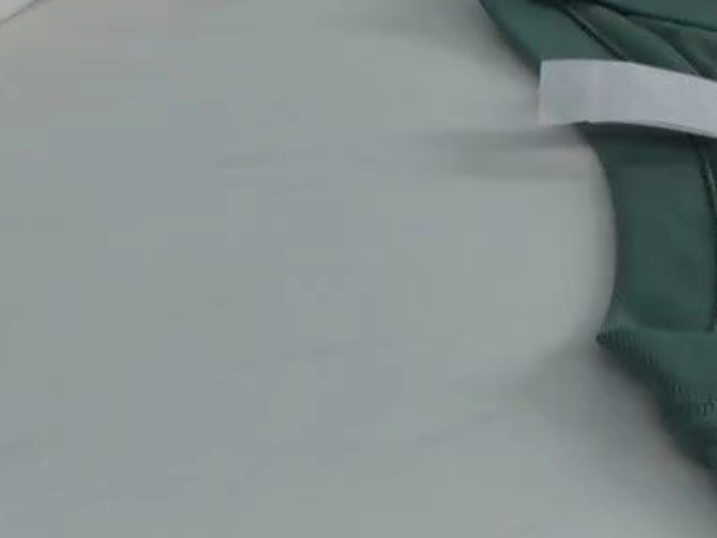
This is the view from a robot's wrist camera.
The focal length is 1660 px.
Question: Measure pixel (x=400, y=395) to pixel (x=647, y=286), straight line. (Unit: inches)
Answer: 2.2in

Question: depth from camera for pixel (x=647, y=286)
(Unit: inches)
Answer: 13.5in

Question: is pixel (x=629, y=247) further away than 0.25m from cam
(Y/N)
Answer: Y

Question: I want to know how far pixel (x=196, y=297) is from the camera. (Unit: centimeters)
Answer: 35.3cm

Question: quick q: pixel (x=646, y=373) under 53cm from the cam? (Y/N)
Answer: Y

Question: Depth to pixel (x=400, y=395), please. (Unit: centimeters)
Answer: 32.8cm

